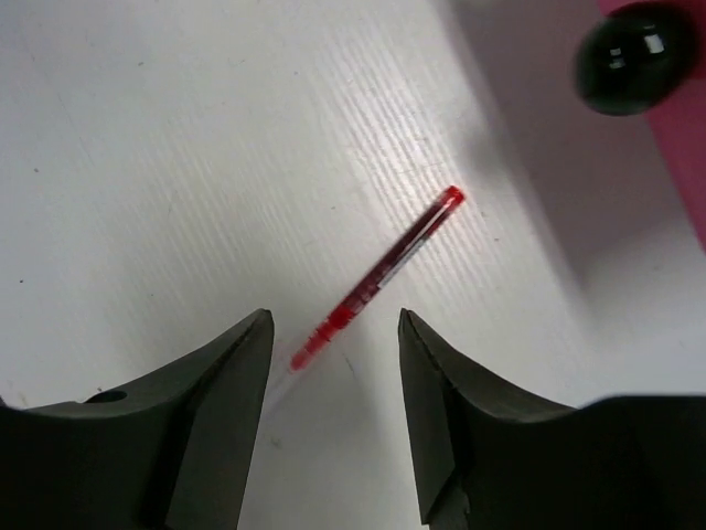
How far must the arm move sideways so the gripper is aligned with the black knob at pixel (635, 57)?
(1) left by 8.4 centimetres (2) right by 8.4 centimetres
2
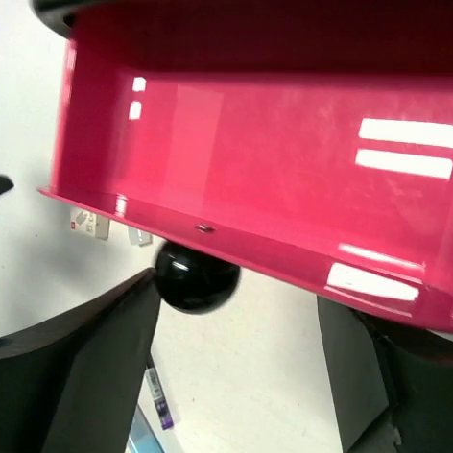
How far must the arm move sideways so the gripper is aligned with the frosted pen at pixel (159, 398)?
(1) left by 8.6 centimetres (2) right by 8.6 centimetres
1
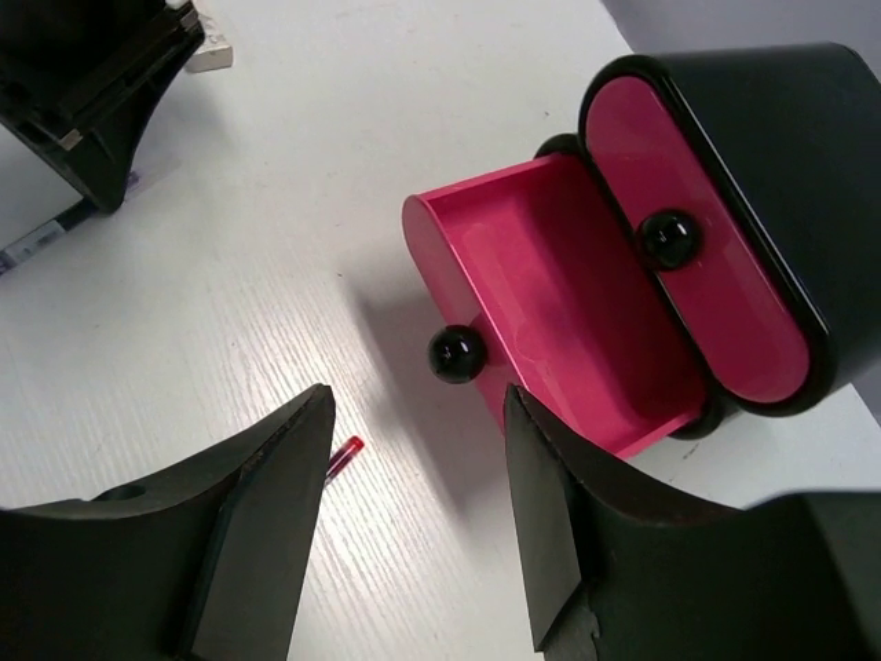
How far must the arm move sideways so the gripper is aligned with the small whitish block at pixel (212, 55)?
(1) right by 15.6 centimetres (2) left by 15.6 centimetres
2
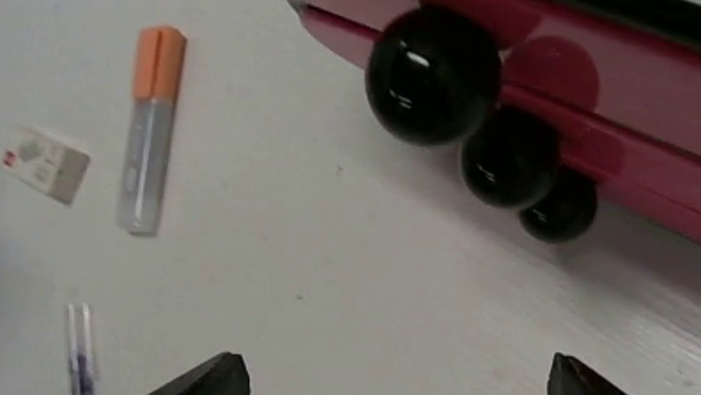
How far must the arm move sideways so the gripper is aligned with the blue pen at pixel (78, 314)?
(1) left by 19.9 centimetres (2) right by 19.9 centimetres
1
